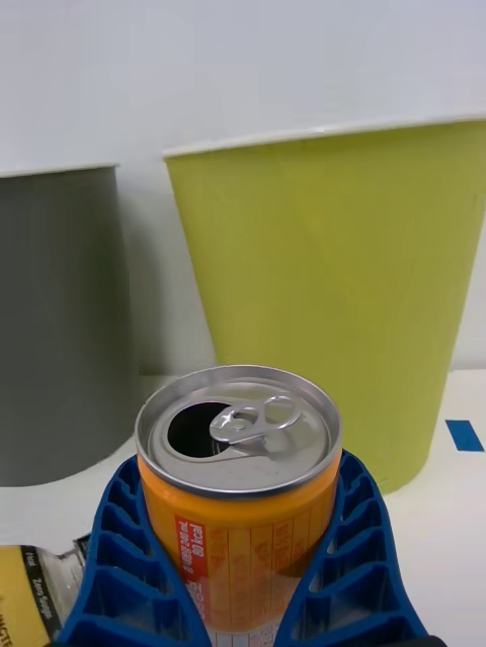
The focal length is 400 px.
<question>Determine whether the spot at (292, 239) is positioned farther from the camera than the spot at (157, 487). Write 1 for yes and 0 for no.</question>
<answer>1</answer>
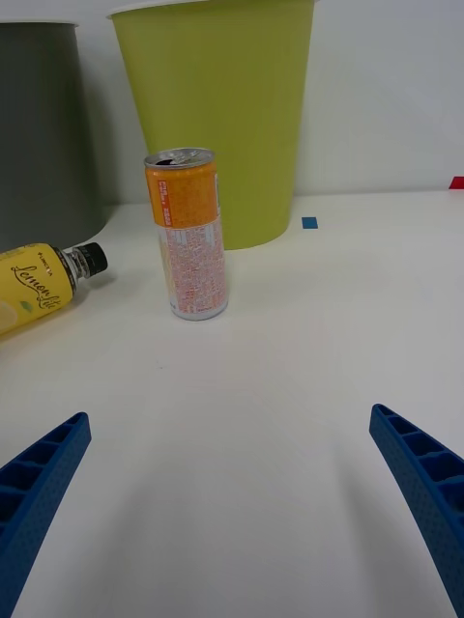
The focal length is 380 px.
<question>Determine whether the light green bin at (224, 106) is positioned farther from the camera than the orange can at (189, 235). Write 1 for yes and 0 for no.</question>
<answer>1</answer>
